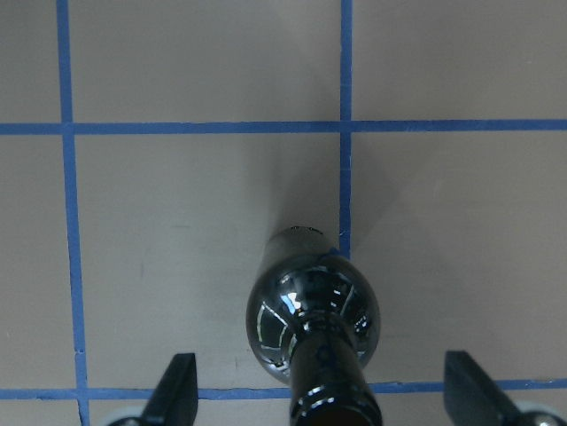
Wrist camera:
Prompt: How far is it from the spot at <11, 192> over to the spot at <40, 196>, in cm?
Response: around 2.6 centimeters

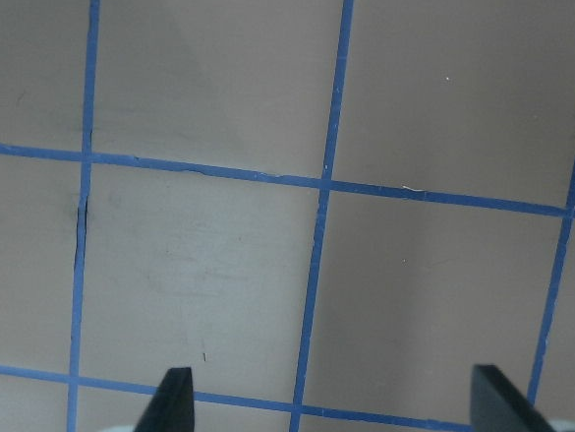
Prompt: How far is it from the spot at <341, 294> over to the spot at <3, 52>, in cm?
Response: around 41.3 centimeters

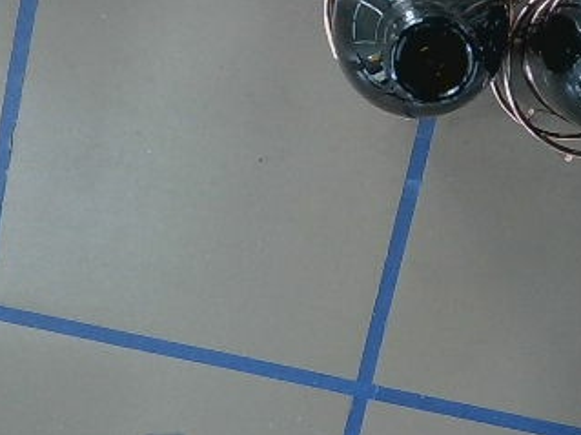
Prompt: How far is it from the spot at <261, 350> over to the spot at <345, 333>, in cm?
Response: around 5.3 centimeters

